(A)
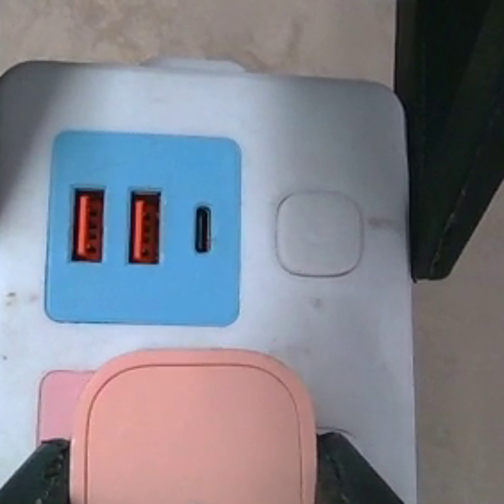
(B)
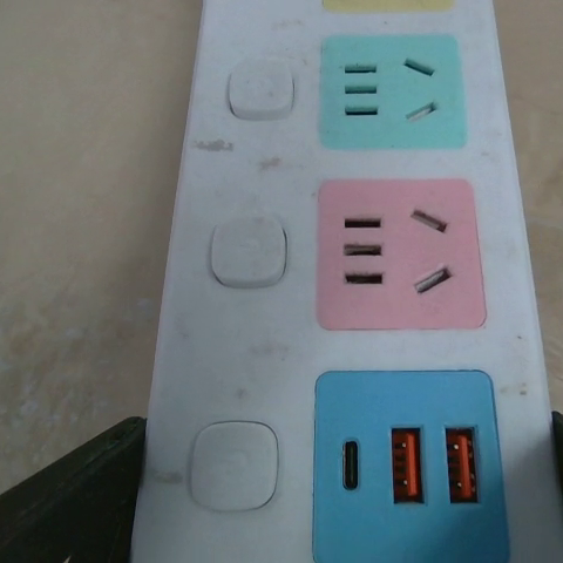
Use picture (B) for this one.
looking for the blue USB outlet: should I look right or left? Right.
